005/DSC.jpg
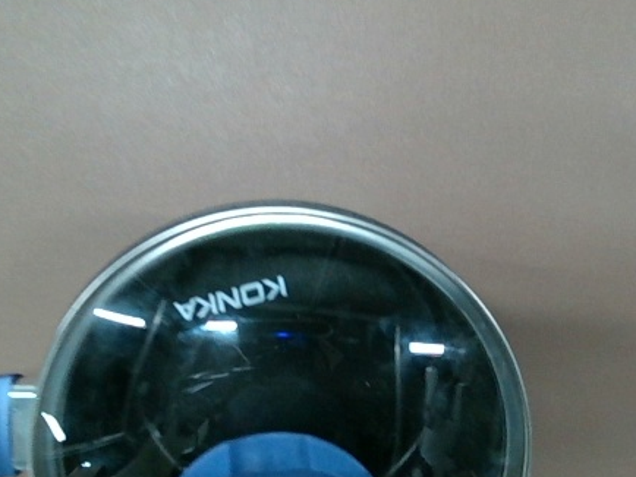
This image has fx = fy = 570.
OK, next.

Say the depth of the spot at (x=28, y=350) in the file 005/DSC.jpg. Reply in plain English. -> Relative to the camera, the spot at (x=28, y=350) in the file 005/DSC.jpg sits at a depth of 27.0 centimetres.
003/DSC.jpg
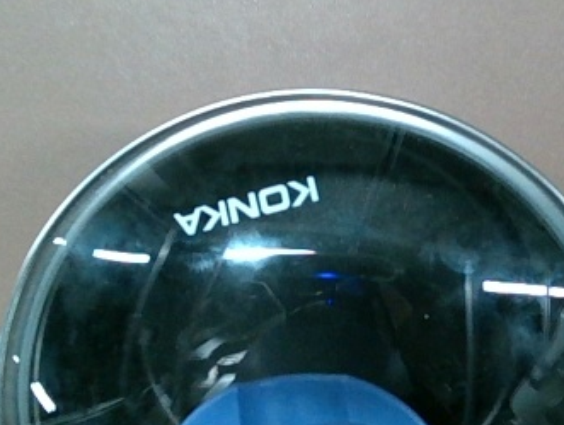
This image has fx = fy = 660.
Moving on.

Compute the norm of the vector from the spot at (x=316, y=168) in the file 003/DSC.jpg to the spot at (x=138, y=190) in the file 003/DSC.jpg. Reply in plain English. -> The 3D distance between the spot at (x=316, y=168) in the file 003/DSC.jpg and the spot at (x=138, y=190) in the file 003/DSC.jpg comes to 4.4 centimetres.
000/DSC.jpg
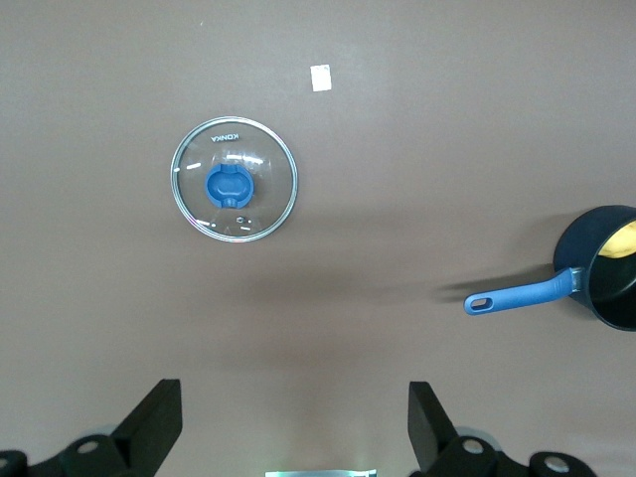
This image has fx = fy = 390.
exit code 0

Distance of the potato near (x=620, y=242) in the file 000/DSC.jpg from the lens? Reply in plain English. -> The camera depth at the potato near (x=620, y=242) in the file 000/DSC.jpg is 56.5 centimetres.
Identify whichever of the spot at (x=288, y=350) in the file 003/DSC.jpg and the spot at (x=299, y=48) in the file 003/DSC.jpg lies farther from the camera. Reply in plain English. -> Of the spot at (x=288, y=350) in the file 003/DSC.jpg and the spot at (x=299, y=48) in the file 003/DSC.jpg, the one sitting further away is the spot at (x=299, y=48) in the file 003/DSC.jpg.
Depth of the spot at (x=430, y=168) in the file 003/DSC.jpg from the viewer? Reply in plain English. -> The z-distance from the camera to the spot at (x=430, y=168) in the file 003/DSC.jpg is 16.1 centimetres.
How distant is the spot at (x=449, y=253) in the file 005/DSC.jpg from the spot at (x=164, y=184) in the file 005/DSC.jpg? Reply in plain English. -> The straight-line distance between the spot at (x=164, y=184) in the file 005/DSC.jpg and the spot at (x=449, y=253) in the file 005/DSC.jpg is 13.7 centimetres.
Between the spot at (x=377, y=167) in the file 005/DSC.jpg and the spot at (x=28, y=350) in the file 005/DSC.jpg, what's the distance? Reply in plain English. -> A string stretched from the spot at (x=377, y=167) in the file 005/DSC.jpg to the spot at (x=28, y=350) in the file 005/DSC.jpg would measure 18.9 centimetres.
